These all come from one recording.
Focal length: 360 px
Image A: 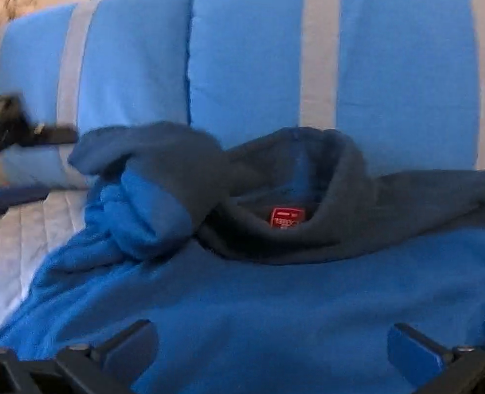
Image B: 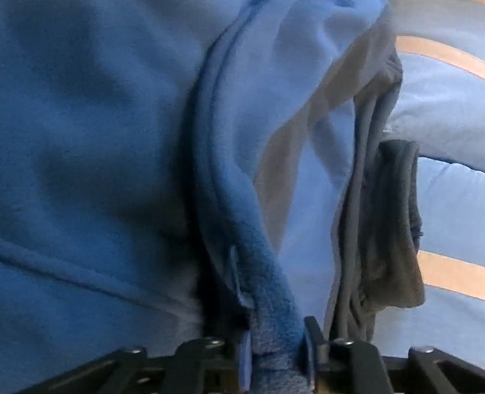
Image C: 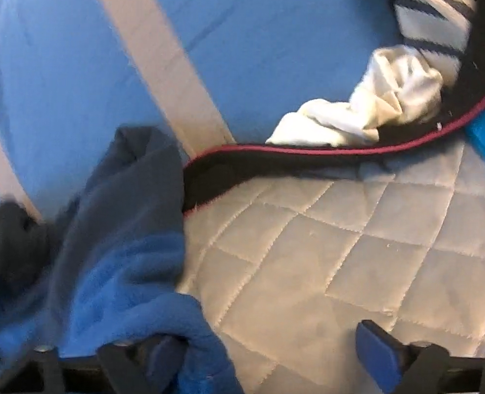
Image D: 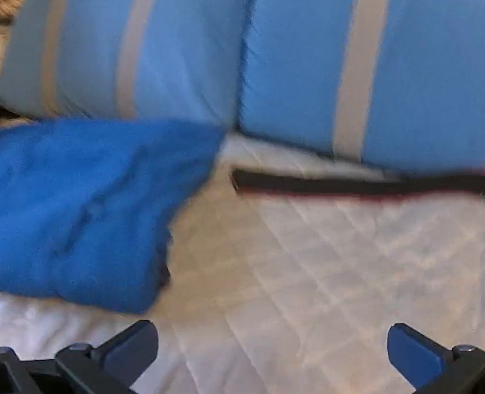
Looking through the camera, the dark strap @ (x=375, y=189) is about 44 cm away.
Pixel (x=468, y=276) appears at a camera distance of 31 cm.
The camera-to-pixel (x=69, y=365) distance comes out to 7 cm.
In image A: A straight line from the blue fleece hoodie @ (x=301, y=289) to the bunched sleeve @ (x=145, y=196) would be 16 cm long.
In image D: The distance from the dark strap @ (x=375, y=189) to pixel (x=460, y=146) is 13 cm.
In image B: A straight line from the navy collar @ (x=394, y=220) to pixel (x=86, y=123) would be 35 cm long.
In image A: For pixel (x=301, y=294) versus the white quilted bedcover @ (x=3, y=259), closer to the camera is pixel (x=301, y=294).
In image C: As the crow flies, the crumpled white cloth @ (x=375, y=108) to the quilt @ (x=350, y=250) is 10 cm.
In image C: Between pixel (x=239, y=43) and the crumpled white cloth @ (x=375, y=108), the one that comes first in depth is the crumpled white cloth @ (x=375, y=108).
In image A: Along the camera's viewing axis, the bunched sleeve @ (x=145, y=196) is 28 cm out.
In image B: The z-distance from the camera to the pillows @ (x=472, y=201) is 47 cm.
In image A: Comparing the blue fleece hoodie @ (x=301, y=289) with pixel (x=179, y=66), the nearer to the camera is the blue fleece hoodie @ (x=301, y=289).
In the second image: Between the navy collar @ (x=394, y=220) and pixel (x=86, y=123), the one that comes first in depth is pixel (x=86, y=123).
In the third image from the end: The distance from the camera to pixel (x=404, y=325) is 41 cm.
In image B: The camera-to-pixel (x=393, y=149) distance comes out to 43 cm.
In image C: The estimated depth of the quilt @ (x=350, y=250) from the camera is 19 cm.
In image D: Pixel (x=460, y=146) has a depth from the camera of 39 cm.
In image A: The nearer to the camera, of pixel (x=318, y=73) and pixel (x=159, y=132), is pixel (x=159, y=132).
